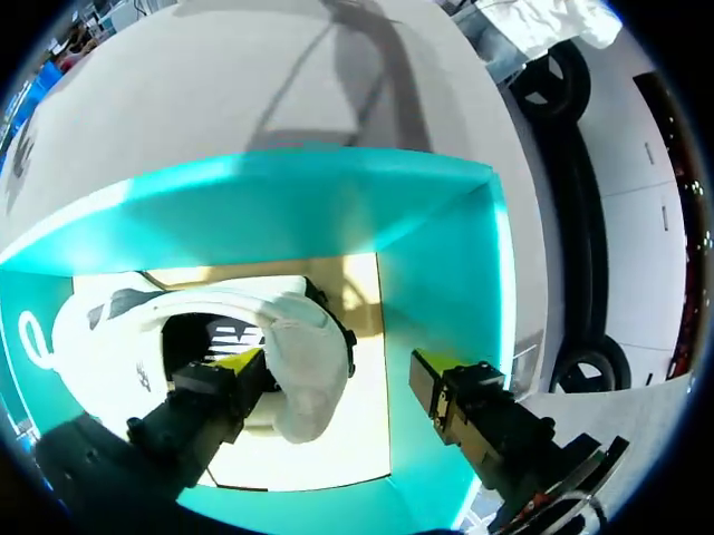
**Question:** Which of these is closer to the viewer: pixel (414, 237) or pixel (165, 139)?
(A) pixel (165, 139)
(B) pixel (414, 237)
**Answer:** (B)

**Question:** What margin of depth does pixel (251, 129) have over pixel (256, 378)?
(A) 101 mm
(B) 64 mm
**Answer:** (A)

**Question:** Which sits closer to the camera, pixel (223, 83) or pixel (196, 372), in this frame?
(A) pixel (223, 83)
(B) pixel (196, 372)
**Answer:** (B)

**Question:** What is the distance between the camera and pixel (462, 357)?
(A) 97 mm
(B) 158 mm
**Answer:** (A)

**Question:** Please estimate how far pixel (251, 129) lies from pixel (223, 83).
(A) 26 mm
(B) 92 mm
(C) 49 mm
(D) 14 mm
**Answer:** (B)

